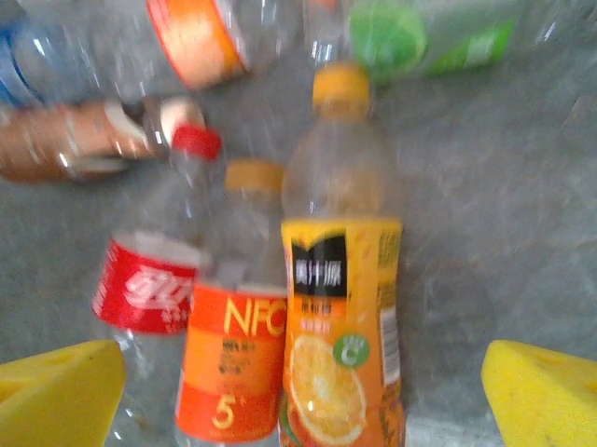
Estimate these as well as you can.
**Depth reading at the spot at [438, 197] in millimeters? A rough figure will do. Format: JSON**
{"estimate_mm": 209}

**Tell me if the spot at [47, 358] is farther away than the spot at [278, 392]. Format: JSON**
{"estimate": false}

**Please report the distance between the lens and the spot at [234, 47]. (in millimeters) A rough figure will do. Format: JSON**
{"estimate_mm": 225}

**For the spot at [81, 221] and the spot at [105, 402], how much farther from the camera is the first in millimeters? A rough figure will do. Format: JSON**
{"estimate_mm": 220}

